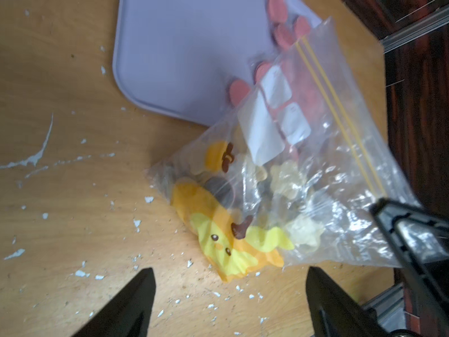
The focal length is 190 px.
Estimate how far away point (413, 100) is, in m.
0.580
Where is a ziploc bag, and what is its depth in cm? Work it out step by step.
Pixel: (273, 186)
Edges: (205, 255), (378, 131)
Size in pixels = √((378 − 205)² + (255 − 131)²) = 213 px
Real size ≈ 16.4 cm
Depth = focal length × real size ÷ size in pixels = 190 × 16.4 ÷ 213 = 14.6 cm
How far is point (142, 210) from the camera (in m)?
0.206
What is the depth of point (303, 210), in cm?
14.4
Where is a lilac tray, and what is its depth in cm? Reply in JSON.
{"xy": [187, 45], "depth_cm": 23.9}
